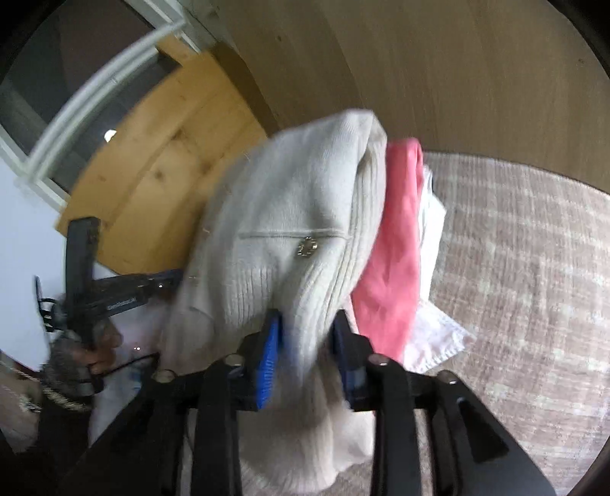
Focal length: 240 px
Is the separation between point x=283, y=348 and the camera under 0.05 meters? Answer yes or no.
No
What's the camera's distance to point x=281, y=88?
Around 0.311 meters
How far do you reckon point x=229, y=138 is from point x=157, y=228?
Around 0.199 meters
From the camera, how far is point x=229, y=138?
Around 0.369 meters
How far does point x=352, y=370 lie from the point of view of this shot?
Around 0.073 meters
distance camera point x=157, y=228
Around 0.318 meters
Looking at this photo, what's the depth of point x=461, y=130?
Around 0.202 meters
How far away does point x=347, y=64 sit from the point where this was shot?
Around 0.222 meters
